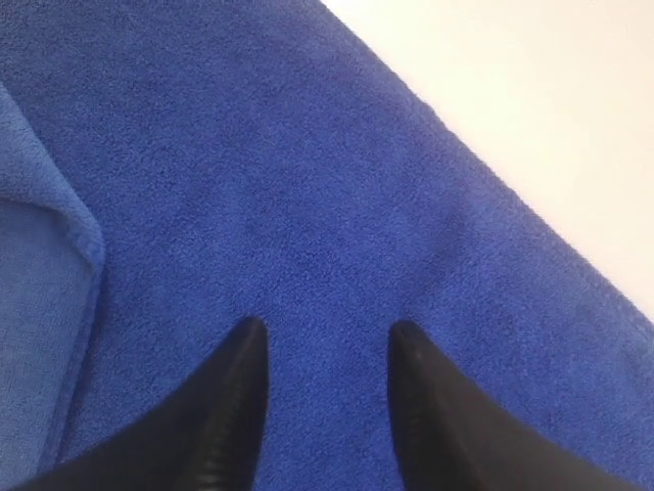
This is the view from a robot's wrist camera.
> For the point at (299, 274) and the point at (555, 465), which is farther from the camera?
the point at (299, 274)
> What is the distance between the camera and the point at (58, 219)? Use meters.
roughly 0.190 m
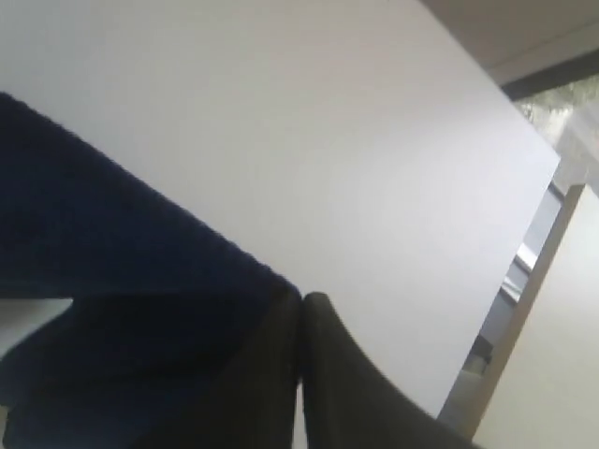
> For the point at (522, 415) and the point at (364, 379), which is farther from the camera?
the point at (522, 415)
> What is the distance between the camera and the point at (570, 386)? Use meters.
roughly 0.647 m
